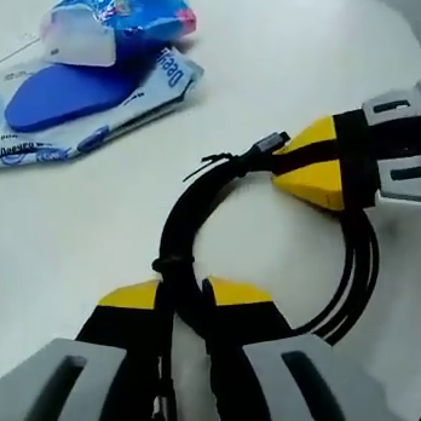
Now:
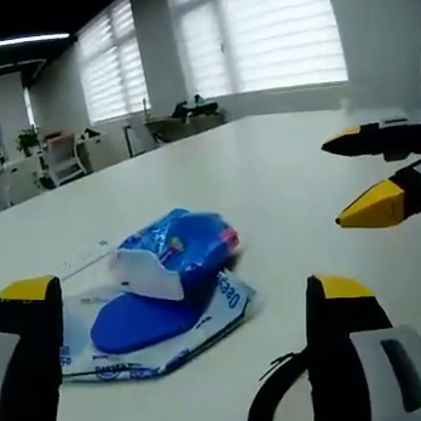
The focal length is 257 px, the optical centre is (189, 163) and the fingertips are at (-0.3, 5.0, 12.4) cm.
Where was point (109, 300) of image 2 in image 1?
[34, 73]
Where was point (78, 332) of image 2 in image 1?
out of view
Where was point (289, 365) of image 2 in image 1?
[224, 169]
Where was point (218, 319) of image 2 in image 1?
[151, 97]
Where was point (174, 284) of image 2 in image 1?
[107, 45]
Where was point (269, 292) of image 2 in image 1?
[216, 85]
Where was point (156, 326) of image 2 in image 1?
[77, 99]
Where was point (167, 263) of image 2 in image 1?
[104, 21]
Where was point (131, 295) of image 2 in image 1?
[58, 66]
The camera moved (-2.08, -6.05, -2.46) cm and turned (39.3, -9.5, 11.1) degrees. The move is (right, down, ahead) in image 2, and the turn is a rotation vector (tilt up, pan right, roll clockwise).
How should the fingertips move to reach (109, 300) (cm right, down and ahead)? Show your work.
Match in image 1: (34, 73)
Lens distortion: too large to triangulate
Estimated depth ≈ 24.8 cm
Right of the camera ≈ -9.0 cm
Down from the camera ≈ 15.4 cm
Offset = (right, down, depth) - fingertips = (-9.0, 15.4, 24.8) - (-0.3, 5.0, 12.4) = (-8.7, 10.4, 12.4) cm
Between the fingers? no
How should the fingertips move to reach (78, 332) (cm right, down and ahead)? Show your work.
Match in image 1: out of view, so can't triangulate
Estimated depth ≈ 20.2 cm
Right of the camera ≈ -11.4 cm
Down from the camera ≈ 17.3 cm
Offset = (right, down, depth) - fingertips = (-11.4, 17.3, 20.2) - (-0.3, 5.0, 12.4) = (-11.1, 12.3, 7.8) cm
Between the fingers? no
